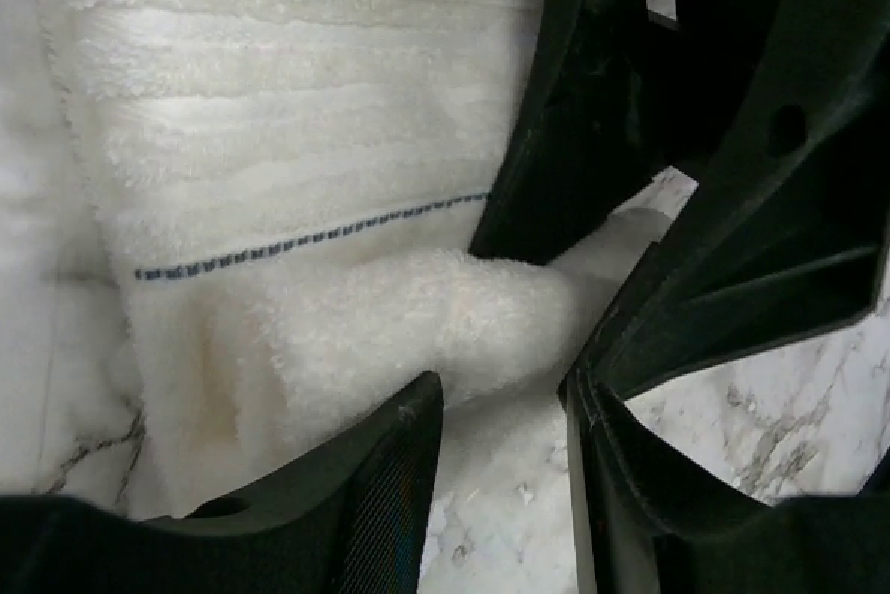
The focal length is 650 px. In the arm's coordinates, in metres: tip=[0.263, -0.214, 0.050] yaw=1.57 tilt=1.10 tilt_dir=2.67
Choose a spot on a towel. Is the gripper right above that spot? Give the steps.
Towel: pixel (290, 71)
Going straight down, the gripper lands at: (487, 383)
Gap right in the image ≈ -0.036 m
Gap up in the image ≈ 0.073 m
Image right, in the arm's axes = (cos(yaw), sin(yaw)) = (cos(1.57), sin(1.57)) = (0.001, 1.000)
Image up, in the arm's axes = (-sin(yaw), cos(yaw)) = (-1.000, 0.001)
Move = gap right × image right + gap up × image up = -0.036 × (0.001, 1.000) + 0.073 × (-1.000, 0.001) = (-0.073, -0.036) m
Goal = tip + move = (0.263, -0.214) + (-0.073, -0.036) = (0.190, -0.250) m
Length of the move = √((-0.073)² + (-0.036)²) = 0.081 m
Lined up (within 0.02 m)? 0.081 ≥ 0.02, so no
